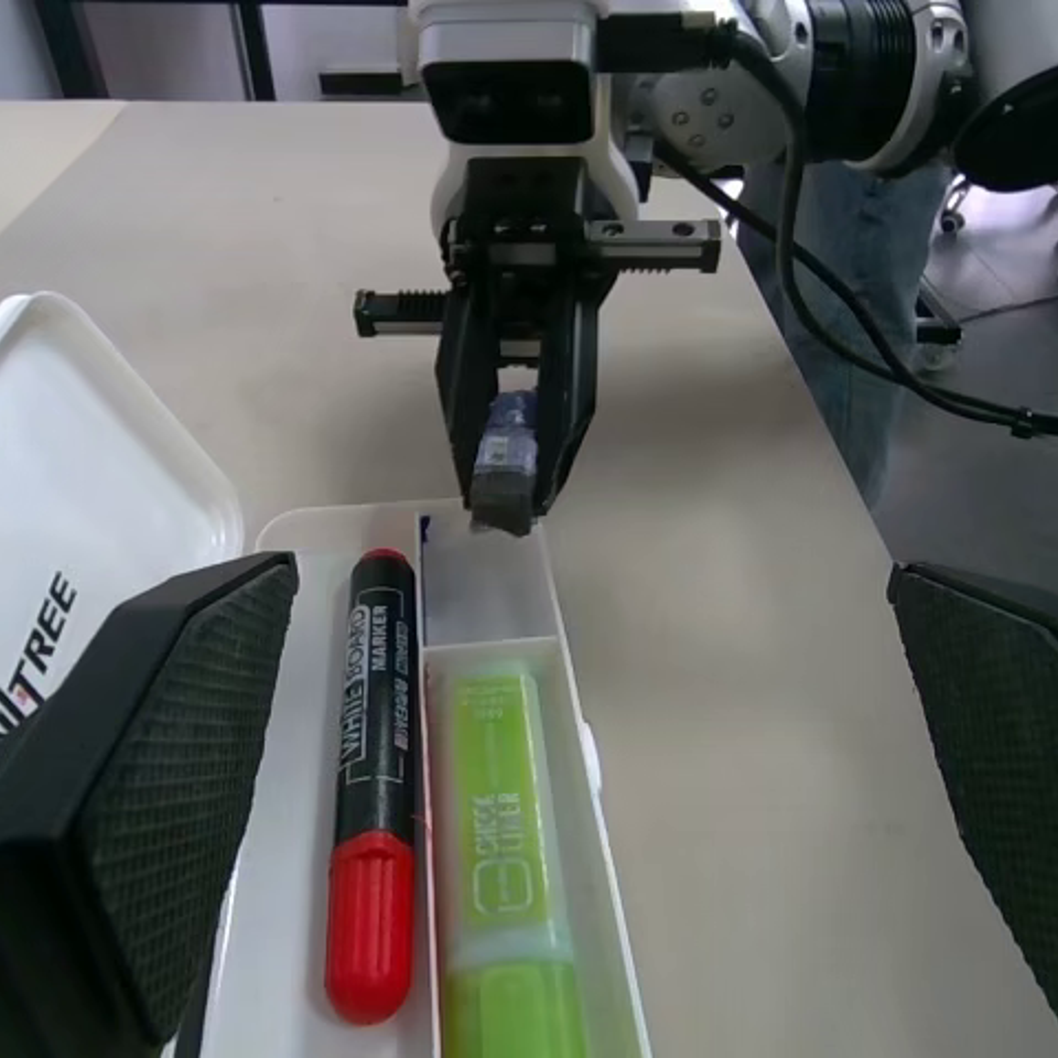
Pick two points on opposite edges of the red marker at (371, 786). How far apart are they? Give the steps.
Physical size ≈ 1.8 cm
Edge pixels: (337, 785), (414, 788)
Size in pixels = sqrt((414 - 337)^2 + (788 - 785)^2) = 77 px
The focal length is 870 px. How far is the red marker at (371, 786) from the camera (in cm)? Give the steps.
Distance = focal length * physical size / size in pixels = 870 * 1.8 / 77 = 20.3 cm
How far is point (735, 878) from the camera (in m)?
0.211
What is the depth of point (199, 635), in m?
0.074
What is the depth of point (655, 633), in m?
0.267
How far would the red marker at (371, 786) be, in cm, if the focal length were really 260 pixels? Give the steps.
Distance = focal length * physical size / size in pixels = 260 * 1.8 / 77 = 6.1 cm
